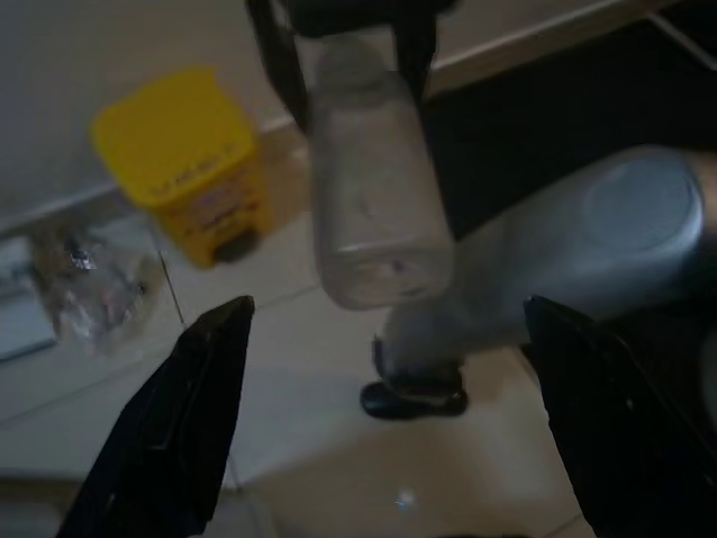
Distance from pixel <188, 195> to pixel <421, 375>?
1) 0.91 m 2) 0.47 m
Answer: 2
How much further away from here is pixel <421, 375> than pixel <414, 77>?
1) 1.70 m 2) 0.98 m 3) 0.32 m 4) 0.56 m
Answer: 3
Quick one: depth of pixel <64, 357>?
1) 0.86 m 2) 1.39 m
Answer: 1
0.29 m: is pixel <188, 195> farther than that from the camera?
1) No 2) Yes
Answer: 2
